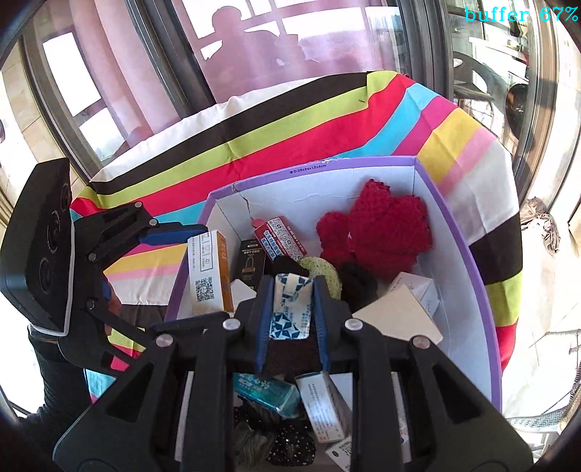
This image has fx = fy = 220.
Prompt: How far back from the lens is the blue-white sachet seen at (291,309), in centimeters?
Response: Approximately 11.1 cm.

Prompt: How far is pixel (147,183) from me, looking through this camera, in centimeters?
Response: Approximately 47.6 cm.

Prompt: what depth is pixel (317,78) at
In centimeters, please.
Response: Approximately 33.4 cm.

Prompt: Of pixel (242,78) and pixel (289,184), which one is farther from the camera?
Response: Pixel (242,78).

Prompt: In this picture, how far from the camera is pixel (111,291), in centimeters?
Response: Approximately 13.3 cm.

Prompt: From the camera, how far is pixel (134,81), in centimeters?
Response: Approximately 43.2 cm.

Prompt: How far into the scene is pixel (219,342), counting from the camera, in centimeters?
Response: Approximately 6.6 cm.

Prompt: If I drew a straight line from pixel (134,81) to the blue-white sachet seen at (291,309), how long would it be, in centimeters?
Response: Approximately 75.1 cm.

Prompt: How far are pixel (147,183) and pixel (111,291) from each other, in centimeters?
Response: Approximately 44.1 cm.

